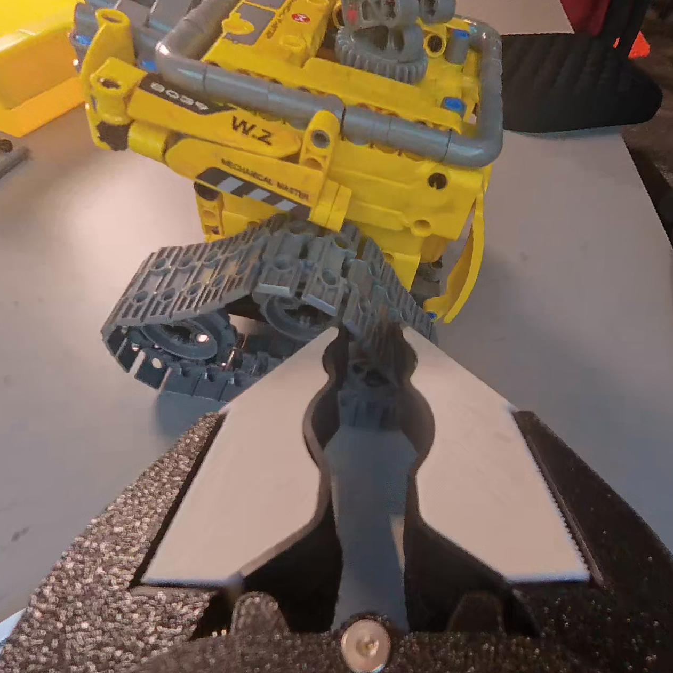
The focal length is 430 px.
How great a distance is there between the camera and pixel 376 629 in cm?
5.1

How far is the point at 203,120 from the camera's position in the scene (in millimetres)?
117

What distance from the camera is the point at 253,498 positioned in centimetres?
7.5

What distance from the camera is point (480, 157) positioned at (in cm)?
11.6

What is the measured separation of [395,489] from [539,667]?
0.426 feet

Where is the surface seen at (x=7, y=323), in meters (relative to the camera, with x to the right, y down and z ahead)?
(-0.151, -0.004, 0.219)

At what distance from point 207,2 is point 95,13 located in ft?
0.096

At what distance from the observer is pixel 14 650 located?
0.059m

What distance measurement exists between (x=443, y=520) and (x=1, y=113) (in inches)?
13.69

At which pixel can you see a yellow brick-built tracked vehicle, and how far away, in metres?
(310, 150), 0.117 metres

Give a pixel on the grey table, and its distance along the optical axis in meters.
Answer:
[6,389], 0.198 meters

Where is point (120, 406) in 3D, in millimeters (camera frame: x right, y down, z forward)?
(-91, 32, 194)

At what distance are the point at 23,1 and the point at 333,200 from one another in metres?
0.455

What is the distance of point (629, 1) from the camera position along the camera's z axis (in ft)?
2.893

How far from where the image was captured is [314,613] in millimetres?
143

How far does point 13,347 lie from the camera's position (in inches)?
8.32
